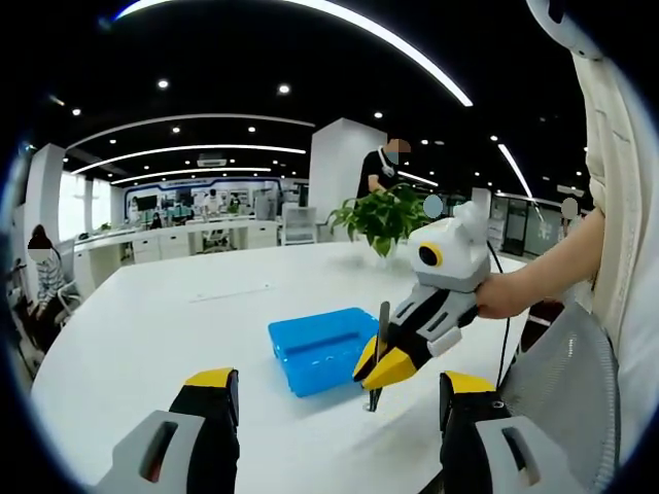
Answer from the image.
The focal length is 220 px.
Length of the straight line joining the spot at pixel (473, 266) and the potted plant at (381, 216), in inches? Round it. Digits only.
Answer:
23
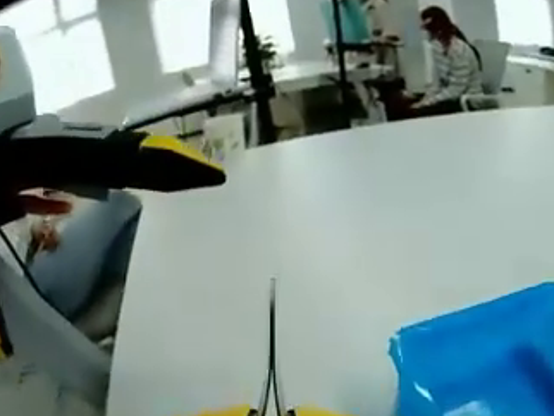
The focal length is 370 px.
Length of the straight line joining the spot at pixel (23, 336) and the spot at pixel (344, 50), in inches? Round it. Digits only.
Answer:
74
